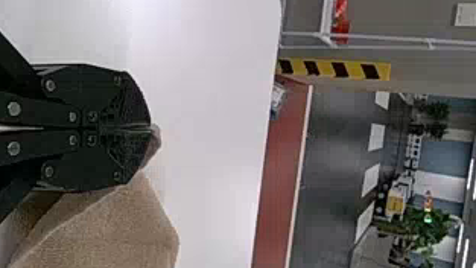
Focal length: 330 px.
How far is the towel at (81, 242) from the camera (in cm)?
27.8
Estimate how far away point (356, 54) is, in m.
2.04
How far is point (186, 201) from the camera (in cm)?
43.3
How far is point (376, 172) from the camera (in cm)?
784.8
